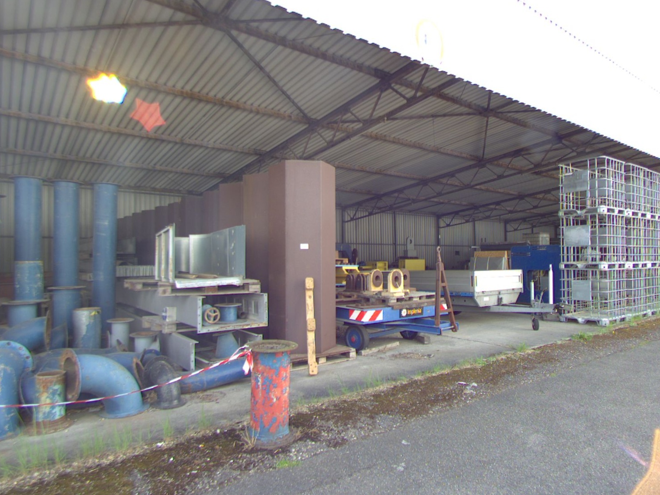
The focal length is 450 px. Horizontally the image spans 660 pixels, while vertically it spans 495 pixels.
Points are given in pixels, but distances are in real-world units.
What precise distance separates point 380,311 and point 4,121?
10420mm

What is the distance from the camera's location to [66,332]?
575 cm

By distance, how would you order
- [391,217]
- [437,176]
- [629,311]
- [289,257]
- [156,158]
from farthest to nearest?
[391,217] → [437,176] → [156,158] → [629,311] → [289,257]

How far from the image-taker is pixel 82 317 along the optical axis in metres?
5.77

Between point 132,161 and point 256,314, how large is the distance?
10727mm

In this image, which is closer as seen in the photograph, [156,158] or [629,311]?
[629,311]

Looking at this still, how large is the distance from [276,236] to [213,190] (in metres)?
2.86

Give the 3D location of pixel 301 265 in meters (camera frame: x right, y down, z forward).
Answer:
(-0.38, 0.23, 5.95)

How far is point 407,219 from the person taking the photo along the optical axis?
85.3 ft

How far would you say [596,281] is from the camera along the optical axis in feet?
34.6

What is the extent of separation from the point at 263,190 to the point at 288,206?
1.01 m

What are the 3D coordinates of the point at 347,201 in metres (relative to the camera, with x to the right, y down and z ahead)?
(0.91, -2.27, 22.56)

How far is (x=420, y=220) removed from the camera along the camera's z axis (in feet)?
87.4

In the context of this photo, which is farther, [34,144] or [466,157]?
[466,157]

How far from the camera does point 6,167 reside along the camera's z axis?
14.3m

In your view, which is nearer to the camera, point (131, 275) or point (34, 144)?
point (131, 275)

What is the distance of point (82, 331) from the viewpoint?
227 inches

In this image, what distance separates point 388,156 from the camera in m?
15.7

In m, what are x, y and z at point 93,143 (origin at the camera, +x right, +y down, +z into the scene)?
(-6.57, -2.79, 12.64)

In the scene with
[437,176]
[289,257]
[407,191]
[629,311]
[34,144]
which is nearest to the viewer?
[289,257]

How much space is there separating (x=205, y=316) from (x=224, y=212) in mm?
2924

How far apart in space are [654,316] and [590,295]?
2.25m

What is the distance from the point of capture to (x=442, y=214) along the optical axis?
27213mm
